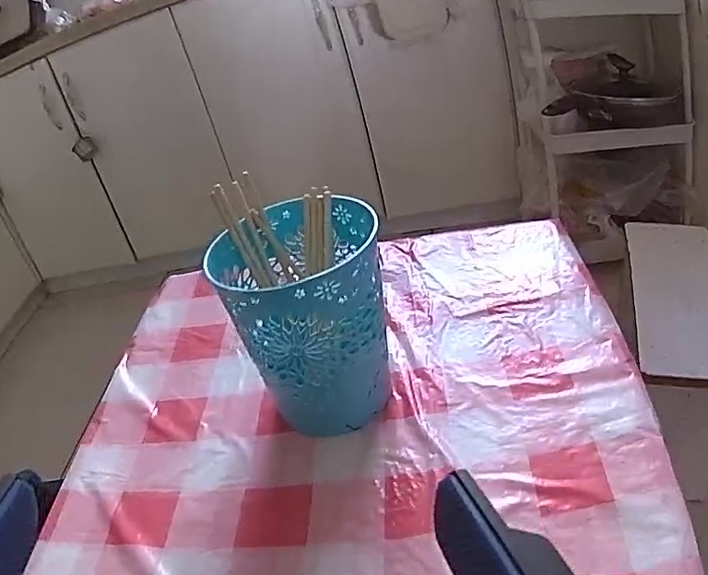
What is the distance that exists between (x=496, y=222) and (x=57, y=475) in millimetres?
1233

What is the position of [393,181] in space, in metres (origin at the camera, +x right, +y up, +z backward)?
(0.104, 0.269, -1.428)

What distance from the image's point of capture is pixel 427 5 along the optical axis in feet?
3.471

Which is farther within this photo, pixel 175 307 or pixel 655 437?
pixel 175 307

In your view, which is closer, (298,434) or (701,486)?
(298,434)

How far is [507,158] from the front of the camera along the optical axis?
1364 millimetres

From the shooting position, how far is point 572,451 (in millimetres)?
390

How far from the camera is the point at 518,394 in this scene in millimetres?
452

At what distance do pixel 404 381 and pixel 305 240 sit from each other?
0.149 metres

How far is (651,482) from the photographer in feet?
1.134

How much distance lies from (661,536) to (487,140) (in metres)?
1.163

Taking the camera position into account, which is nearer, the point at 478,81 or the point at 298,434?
the point at 298,434

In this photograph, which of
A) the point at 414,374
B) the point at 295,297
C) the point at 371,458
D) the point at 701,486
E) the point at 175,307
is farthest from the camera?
the point at 701,486

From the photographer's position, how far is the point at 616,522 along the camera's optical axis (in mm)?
329

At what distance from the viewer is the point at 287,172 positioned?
143.0 centimetres

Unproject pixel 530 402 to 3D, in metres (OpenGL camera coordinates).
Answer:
(0.146, -0.089, -0.441)

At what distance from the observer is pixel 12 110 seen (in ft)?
4.274

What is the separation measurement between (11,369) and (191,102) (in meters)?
0.906

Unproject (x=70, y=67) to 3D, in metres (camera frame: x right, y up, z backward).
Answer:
(-0.697, 0.586, -1.251)

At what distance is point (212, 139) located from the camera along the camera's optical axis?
4.531 ft

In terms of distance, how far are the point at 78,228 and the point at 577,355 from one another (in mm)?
1483

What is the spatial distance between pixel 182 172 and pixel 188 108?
18.7 cm

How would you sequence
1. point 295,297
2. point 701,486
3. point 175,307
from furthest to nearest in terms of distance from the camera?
point 701,486 > point 175,307 > point 295,297
